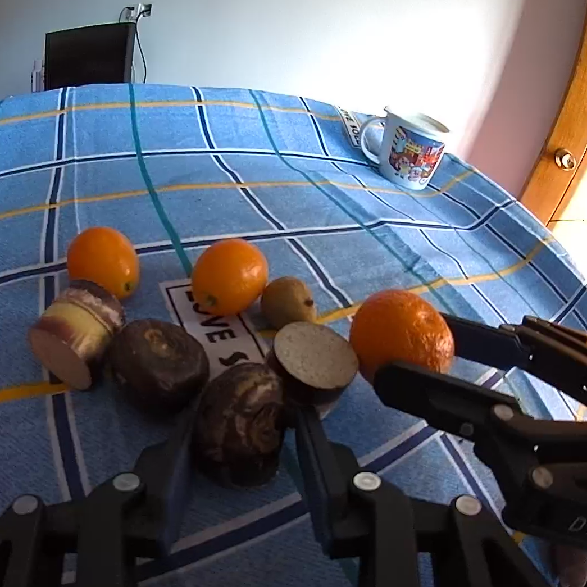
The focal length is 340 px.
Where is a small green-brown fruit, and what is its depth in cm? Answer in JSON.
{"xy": [287, 301], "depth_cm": 15.6}
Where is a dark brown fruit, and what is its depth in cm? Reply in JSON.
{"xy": [239, 423], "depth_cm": 10.1}
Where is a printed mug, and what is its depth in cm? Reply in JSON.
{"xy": [406, 154], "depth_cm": 36.2}
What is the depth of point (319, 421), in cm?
10.7
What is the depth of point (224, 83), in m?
1.132
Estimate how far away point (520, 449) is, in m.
0.071
